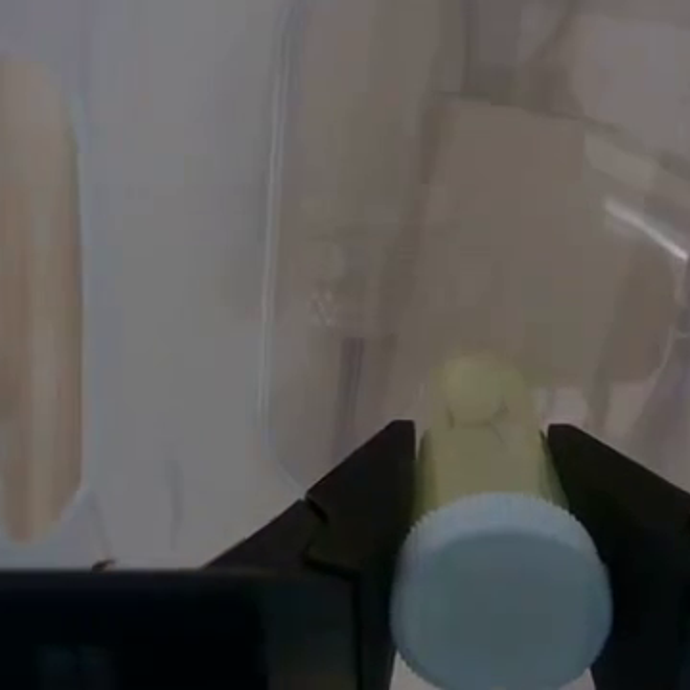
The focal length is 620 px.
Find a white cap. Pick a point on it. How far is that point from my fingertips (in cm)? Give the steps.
Where the fingertips would meet: at (491, 460), depth ~ 11.0 cm
White cap: at (503, 597), depth ~ 7.0 cm
Forward = object depth - fingertip depth = 7.0 - 11.0 = -4.0 cm
Right of the fingertips ~ -0.2 cm
Down from the fingertips ~ 0.9 cm
Straight-line distance = sqrt(forward**2 + right**2 + down**2) = sqrt((-4.0)**2 + (-0.2)**2 + 0.9**2) = 4.1 cm
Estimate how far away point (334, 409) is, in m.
0.14
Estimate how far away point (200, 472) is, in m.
0.14
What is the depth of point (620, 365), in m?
0.13
